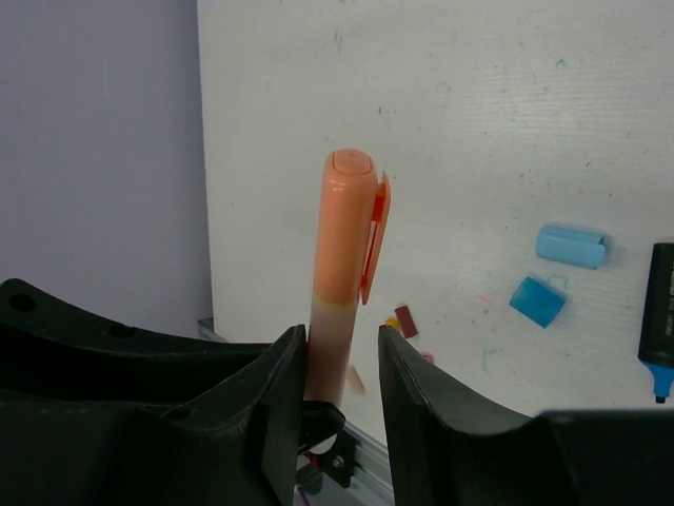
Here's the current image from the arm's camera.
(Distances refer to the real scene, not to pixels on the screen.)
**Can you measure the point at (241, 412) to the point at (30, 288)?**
11.7 cm

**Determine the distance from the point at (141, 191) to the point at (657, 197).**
63.9 cm

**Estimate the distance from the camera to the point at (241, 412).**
7.5 cm

